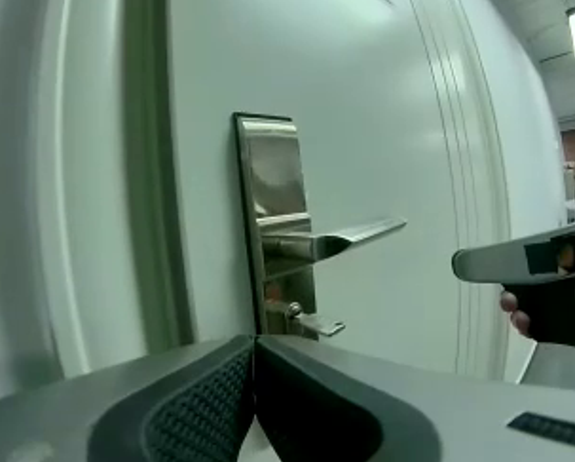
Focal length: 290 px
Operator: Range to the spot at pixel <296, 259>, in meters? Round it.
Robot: 0.27 meters.
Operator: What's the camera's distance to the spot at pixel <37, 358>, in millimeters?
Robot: 168 millimeters.
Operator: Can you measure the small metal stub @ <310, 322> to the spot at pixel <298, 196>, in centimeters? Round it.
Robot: 12 centimeters.
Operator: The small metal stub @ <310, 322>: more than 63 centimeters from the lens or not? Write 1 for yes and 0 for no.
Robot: 0
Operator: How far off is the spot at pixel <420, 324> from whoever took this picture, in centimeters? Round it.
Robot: 46 centimeters.
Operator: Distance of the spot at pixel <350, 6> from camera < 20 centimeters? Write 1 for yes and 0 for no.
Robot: 0
